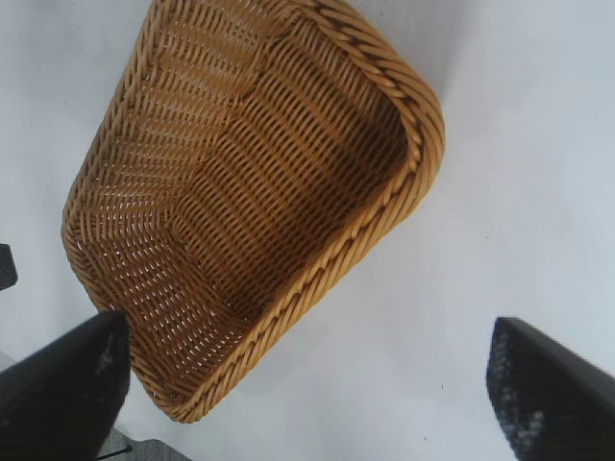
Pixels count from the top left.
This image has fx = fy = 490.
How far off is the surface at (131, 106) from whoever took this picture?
About 31.4 cm from the camera.

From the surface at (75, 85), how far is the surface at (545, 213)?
It's about 43.5 cm.

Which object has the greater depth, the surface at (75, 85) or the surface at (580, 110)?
I think the surface at (75, 85).

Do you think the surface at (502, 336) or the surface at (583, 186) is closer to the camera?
The surface at (502, 336) is closer.

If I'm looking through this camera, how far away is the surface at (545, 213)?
The surface at (545, 213) sits about 26.8 cm away.

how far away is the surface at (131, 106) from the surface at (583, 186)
~26.6 cm

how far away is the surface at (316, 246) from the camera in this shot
I'd say 34.2 cm.

